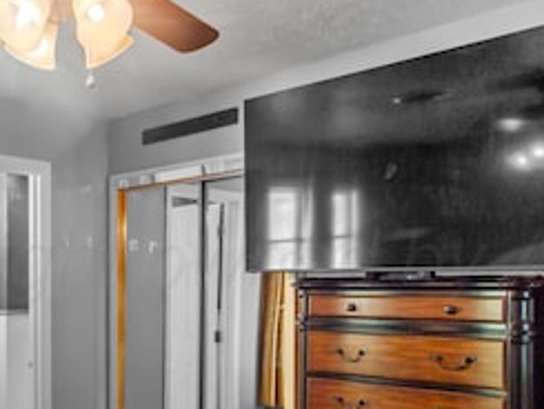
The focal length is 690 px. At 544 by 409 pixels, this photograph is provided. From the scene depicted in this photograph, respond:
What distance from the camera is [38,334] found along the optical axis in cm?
365

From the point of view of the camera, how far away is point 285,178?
3243mm

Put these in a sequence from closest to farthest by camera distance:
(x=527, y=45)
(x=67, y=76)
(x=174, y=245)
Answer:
(x=527, y=45) < (x=67, y=76) < (x=174, y=245)

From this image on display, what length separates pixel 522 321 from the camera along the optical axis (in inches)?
102

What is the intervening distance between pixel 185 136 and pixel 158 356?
1278 millimetres

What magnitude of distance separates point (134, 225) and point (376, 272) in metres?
1.59

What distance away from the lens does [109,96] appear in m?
3.71

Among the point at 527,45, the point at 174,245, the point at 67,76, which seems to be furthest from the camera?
the point at 174,245

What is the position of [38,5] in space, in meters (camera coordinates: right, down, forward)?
(-0.53, -0.46, 1.55)

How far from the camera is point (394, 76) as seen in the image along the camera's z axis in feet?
9.76

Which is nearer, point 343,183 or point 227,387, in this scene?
point 343,183

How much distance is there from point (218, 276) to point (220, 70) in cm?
107

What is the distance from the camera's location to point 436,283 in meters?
2.77

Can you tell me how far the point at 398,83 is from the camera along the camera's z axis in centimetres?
296

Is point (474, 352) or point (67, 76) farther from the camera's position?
point (67, 76)

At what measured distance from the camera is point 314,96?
3.17 meters

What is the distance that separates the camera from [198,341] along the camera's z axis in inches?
148

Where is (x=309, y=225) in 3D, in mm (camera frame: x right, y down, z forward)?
(144, 98, 3161)

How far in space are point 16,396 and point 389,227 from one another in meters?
2.40

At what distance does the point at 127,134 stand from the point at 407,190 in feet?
5.94

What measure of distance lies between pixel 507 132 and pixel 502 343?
73cm

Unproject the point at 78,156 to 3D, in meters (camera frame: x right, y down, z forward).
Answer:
(-1.13, -0.29, 3.97)

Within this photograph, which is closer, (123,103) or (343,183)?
(343,183)
